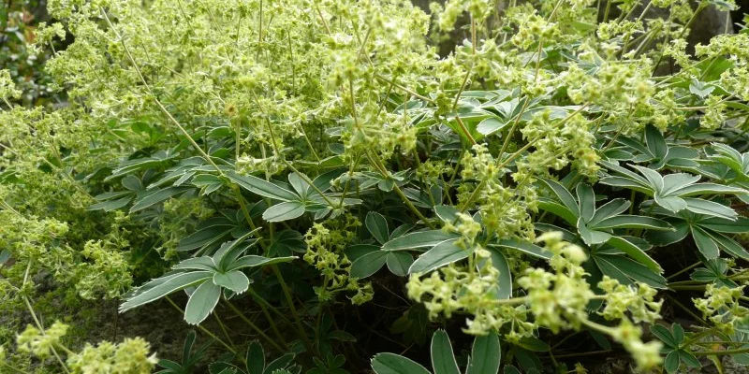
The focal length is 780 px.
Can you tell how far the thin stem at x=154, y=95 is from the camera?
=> 0.316 m
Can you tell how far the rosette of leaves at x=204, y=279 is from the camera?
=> 0.287 m
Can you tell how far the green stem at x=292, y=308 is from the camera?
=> 0.338 m
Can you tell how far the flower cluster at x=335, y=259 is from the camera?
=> 0.302 m
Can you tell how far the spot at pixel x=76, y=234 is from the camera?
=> 0.370 m
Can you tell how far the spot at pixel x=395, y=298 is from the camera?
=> 0.395 m
